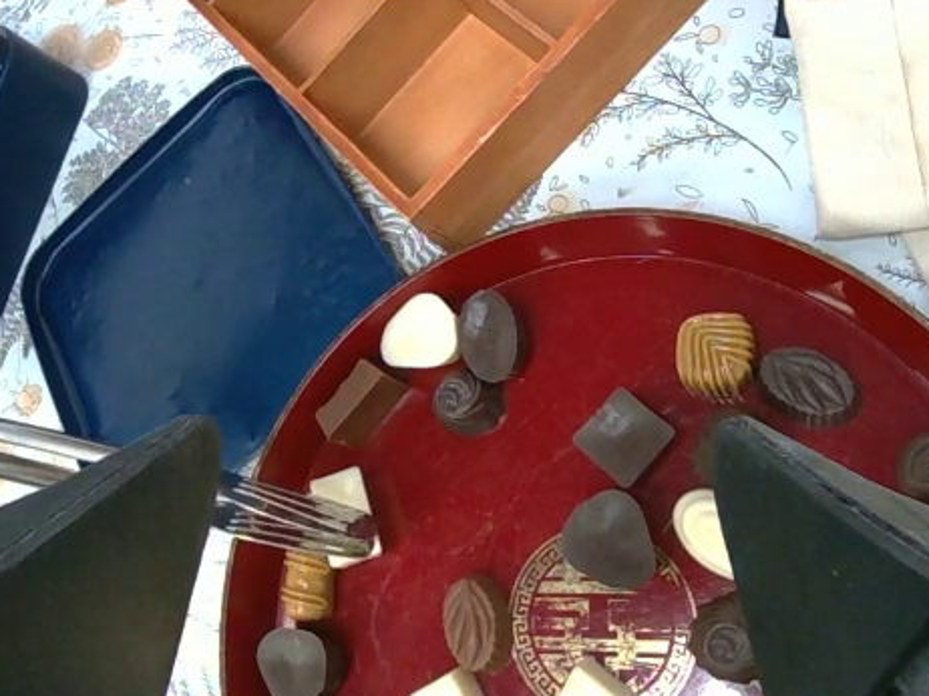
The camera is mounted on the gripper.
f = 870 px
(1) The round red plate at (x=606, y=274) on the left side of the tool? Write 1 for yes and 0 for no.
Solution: 0
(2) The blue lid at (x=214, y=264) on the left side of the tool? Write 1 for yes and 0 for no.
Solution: 1
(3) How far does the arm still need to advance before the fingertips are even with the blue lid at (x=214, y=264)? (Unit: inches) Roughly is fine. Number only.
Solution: 9
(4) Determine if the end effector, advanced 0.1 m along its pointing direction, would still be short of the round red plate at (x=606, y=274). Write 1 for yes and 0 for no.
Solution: 1
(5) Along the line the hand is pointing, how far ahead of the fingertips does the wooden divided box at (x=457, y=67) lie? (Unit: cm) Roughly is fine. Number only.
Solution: 27
